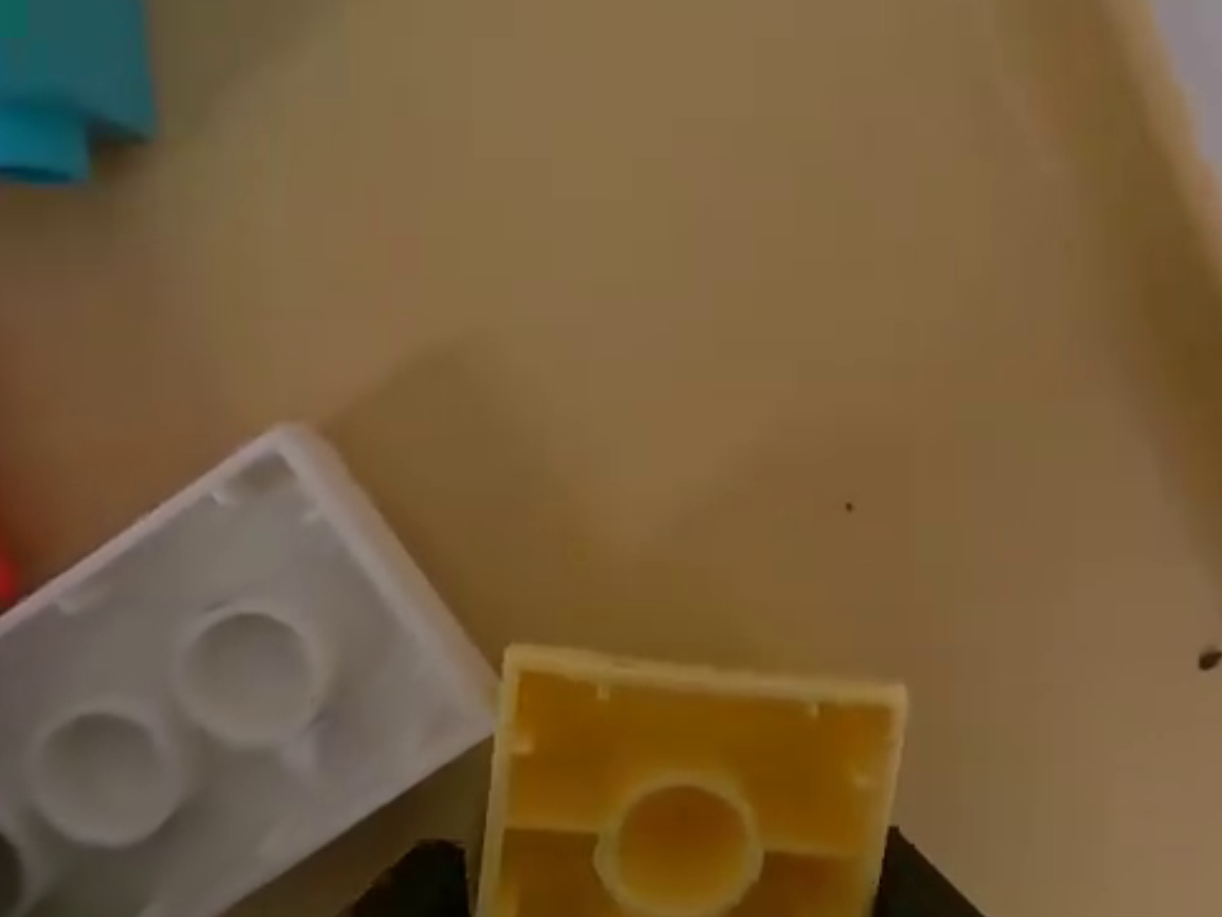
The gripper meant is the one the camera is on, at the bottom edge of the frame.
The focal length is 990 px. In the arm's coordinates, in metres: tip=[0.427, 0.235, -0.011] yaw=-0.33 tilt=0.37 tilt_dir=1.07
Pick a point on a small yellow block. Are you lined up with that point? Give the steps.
Small yellow block: at (689, 734)
Spot straight below the gripper: (659, 887)
Gap right in the image ≈ 0.002 m
Gap up in the image ≈ 0.020 m
Image right, in the arm's axes = (cos(yaw), sin(yaw)) = (cos(-0.33), sin(-0.33)) = (0.946, -0.324)
Image up, in the arm's axes = (-sin(yaw), cos(yaw)) = (0.324, 0.946)
Move = gap right * image right + gap up * image up = 0.002 * (0.946, -0.324) + 0.020 * (0.324, 0.946) = (0.008, 0.018) m
Goal = tip + move = (0.427, 0.235) + (0.008, 0.018) = (0.435, 0.253) m
Distance to move = sqrt(0.008^2 + 0.018^2) = 0.01970 m
Lined up (within 0.02 m)? 0.01970 < 0.02, so yes
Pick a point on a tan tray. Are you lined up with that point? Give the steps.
Tan tray: at (835, 296)
Spot straight below the gripper: (659, 887)
Gap right in the image ≈ 0.019 m
Gap up in the image ≈ 0.057 m
Image right, in the arm's axes = (cos(yaw), sin(yaw)) = (cos(-0.33), sin(-0.33)) = (0.946, -0.324)
Image up, in the arm's axes = (-sin(yaw), cos(yaw)) = (0.324, 0.946)
Move = gap right * image right + gap up * image up = 0.019 * (0.946, -0.324) + 0.057 * (0.324, 0.946) = (0.036, 0.048) m
Goal = tip + move = (0.427, 0.235) + (0.036, 0.048) = (0.463, 0.283) m
Distance to move = sqrt(0.036^2 + 0.048^2) = 0.060 m
Lined up (within 0.02 m)? 0.060 >= 0.02, so no
